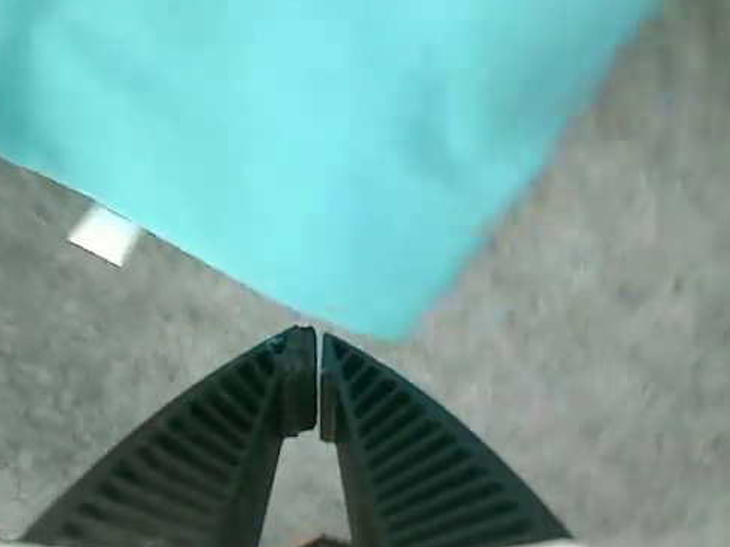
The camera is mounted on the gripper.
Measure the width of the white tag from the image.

18 mm

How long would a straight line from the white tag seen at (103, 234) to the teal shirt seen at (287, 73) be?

78 mm

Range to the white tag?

214 mm

